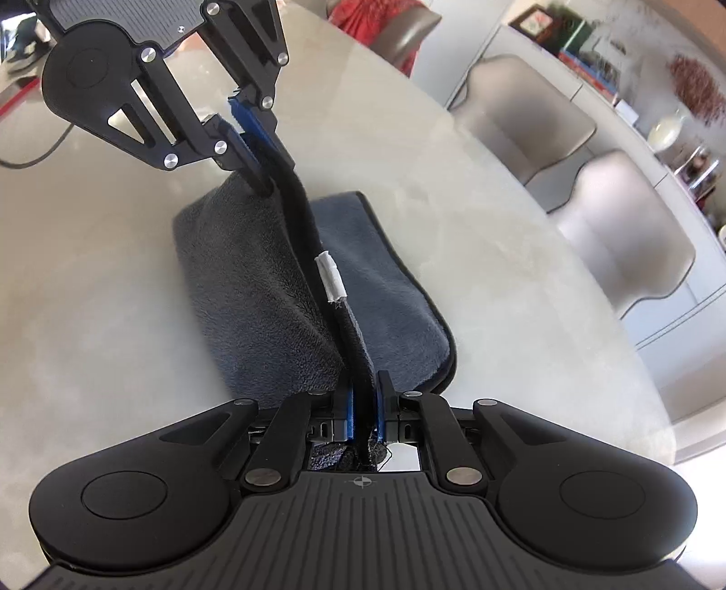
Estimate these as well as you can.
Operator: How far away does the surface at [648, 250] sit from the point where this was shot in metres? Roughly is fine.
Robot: 0.72 m
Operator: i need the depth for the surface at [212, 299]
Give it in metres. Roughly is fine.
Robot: 0.19 m
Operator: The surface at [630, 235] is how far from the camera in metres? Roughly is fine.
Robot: 0.76 m
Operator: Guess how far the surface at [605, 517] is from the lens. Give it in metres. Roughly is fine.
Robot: 0.04 m
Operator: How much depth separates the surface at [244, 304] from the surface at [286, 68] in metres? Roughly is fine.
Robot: 0.28 m
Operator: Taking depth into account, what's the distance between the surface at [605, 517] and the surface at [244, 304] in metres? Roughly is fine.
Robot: 0.18 m
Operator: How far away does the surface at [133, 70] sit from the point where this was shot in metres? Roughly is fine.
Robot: 0.10 m
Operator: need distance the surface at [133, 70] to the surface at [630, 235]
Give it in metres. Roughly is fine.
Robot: 1.10 m
